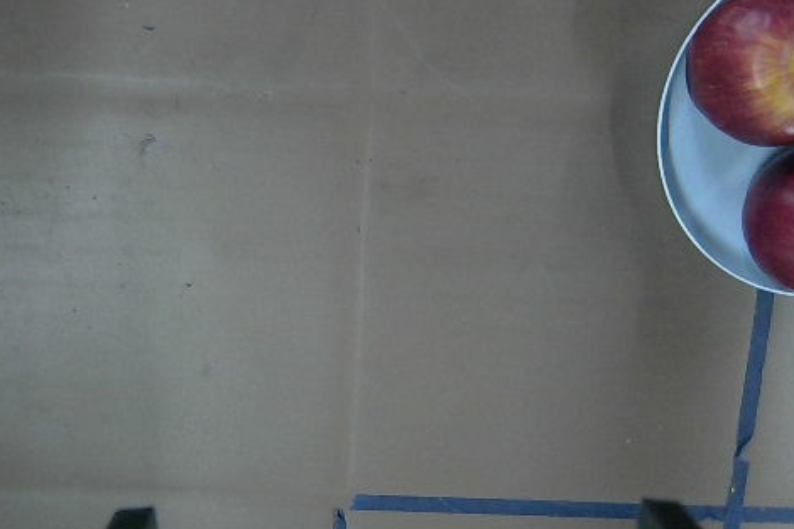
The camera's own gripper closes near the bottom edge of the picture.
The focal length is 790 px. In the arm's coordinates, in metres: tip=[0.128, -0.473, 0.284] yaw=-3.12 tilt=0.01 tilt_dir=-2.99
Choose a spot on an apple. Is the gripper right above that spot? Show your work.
Apple: at (779, 58)
Spot straight below the gripper: (353, 286)
Error right in the picture: about 0.195 m
Error up in the picture: about 0.114 m
Picture right, in the arm's axes = (cos(yaw), sin(yaw)) = (cos(-3.12), sin(-3.12)) = (-1.000, -0.022)
Picture up, in the arm's axes = (-sin(yaw), cos(yaw)) = (0.022, -1.000)
Move = error right * picture right + error up * picture up = 0.195 * (-1.000, -0.022) + 0.114 * (0.022, -1.000) = (-0.192, -0.118) m
Goal = tip + move = (0.128, -0.473) + (-0.192, -0.118) = (-0.064, -0.591) m
Distance to move = sqrt((-0.192)^2 + (-0.118)^2) = 0.225 m
Lined up (within 0.02 m)? 0.225 >= 0.02, so no
